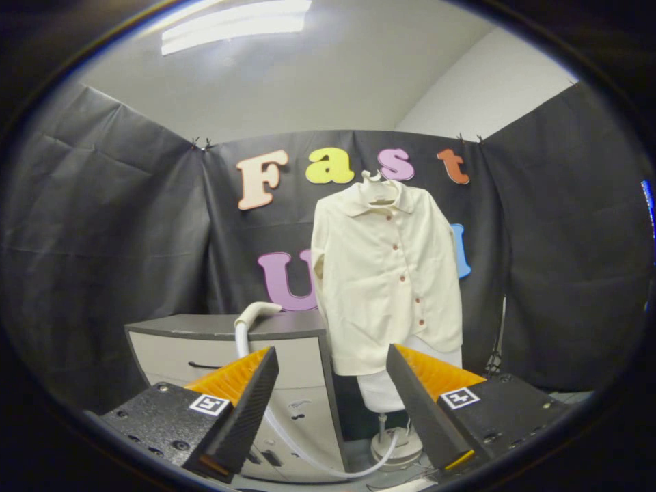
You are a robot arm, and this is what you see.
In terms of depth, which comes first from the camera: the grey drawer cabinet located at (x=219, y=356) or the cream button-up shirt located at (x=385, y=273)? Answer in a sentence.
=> Between the grey drawer cabinet located at (x=219, y=356) and the cream button-up shirt located at (x=385, y=273), the lens is nearest to the grey drawer cabinet.
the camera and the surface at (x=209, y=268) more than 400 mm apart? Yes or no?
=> Yes
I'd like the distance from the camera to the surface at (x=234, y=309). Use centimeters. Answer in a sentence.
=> In camera coordinates, the surface at (x=234, y=309) has a depth of 85.4 cm.
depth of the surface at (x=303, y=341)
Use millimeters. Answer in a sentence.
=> The surface at (x=303, y=341) is at a depth of 389 mm.
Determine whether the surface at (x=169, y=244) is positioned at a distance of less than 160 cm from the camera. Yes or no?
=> Yes
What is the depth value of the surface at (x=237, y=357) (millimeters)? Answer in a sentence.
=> From the viewpoint of this photo, the surface at (x=237, y=357) is 367 mm away.
